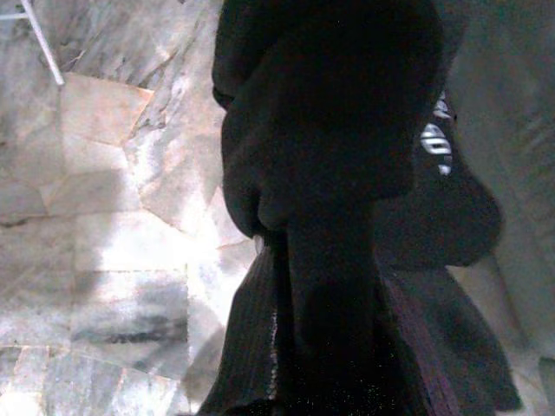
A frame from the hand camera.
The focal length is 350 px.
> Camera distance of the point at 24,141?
About 99.6 cm.
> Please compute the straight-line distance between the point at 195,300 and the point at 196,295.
I'd say 1.2 cm.
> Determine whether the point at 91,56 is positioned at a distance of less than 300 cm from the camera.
Yes
